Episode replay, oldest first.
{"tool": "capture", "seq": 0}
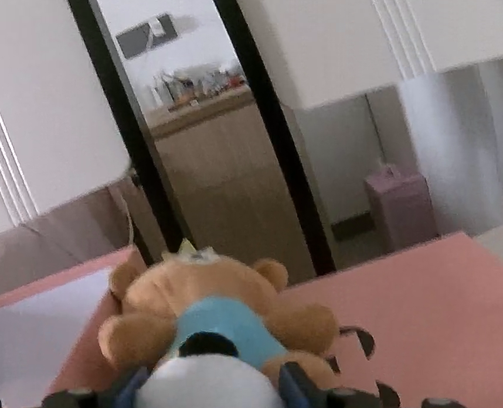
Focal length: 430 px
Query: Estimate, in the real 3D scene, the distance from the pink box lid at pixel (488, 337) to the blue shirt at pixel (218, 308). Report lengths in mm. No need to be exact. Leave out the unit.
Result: 179
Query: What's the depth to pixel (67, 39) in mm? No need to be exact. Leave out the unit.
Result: 411
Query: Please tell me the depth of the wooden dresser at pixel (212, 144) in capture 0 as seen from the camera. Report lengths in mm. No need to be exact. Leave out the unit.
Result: 902
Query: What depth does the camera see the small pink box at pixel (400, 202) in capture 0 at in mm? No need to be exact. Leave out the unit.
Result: 1071
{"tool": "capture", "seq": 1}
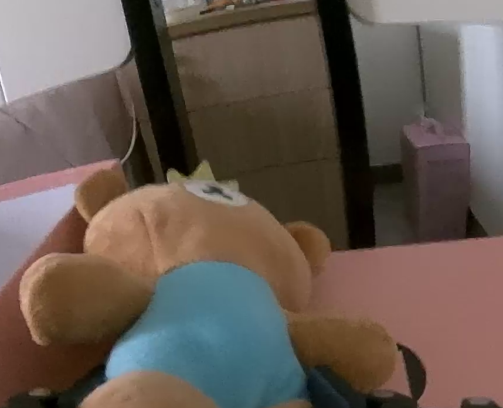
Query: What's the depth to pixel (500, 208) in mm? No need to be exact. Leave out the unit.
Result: 784
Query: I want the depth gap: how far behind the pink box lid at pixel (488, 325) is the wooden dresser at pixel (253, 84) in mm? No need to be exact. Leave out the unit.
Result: 576
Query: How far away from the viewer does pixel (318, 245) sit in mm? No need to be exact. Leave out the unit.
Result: 249
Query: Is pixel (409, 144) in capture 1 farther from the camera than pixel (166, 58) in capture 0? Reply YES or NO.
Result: NO
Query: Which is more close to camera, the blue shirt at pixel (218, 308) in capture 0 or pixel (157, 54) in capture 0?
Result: blue shirt at pixel (218, 308) in capture 0
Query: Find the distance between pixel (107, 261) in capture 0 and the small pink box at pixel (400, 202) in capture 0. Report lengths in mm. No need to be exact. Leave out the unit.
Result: 836
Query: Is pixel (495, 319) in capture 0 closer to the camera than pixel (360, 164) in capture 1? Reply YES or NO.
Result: YES
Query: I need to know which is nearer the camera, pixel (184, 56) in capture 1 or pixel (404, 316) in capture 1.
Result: pixel (404, 316) in capture 1
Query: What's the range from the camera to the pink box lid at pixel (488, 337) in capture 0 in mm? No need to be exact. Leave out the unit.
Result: 246
